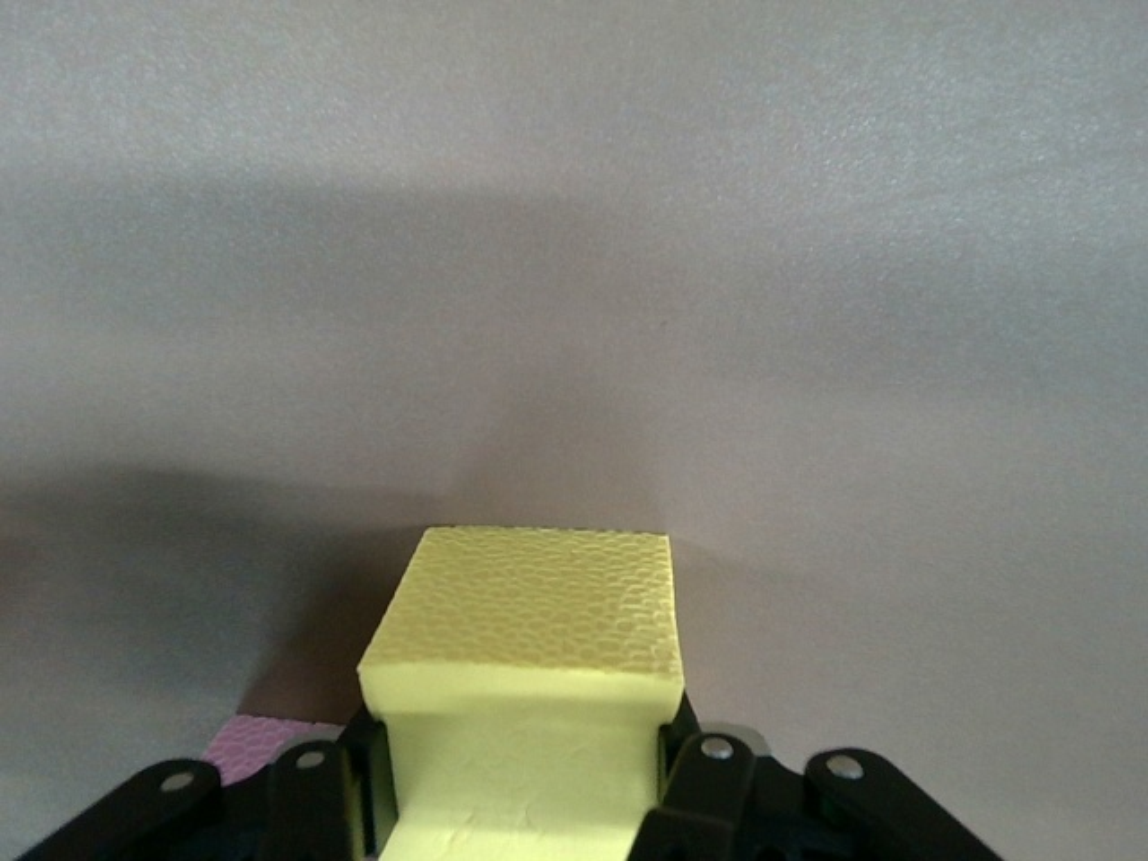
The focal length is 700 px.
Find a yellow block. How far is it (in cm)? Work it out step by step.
Pixel: (521, 668)
Endpoints: (365, 694), (680, 694)
Span in the image = 680 - 365 = 315 px
Physical span ≈ 5.5 cm
Depth = focal length * physical span / span in the image = 700 * 5.5 / 315 = 12.2 cm
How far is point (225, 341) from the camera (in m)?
0.16
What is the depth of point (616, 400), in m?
0.16
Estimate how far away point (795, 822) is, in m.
0.10
